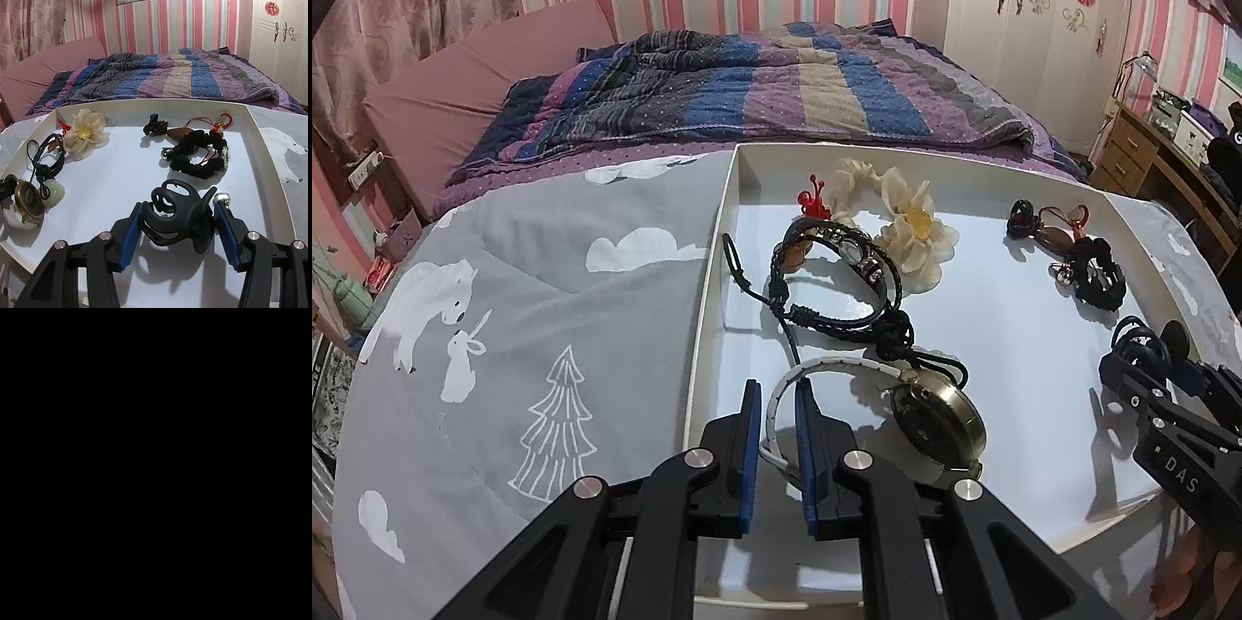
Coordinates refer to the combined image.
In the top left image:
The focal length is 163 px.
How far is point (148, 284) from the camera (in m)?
0.10
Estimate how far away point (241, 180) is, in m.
0.16
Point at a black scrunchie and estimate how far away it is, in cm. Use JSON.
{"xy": [199, 155], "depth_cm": 18.5}
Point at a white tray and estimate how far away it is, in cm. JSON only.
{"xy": [268, 159], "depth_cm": 14.5}
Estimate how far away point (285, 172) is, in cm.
16.7
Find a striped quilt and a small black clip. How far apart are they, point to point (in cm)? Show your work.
Striped quilt: at (165, 76), depth ~ 103.2 cm
Small black clip: at (155, 127), depth ~ 20.2 cm
Offset in the image plane ~ 56.6 cm
Depth offset = 103.2 - 20.2 = 83.0 cm
Straight-line distance = sqrt(offset in the image plane**2 + depth offset**2) = sqrt(56.6**2 + 83.0**2) = 100.5 cm
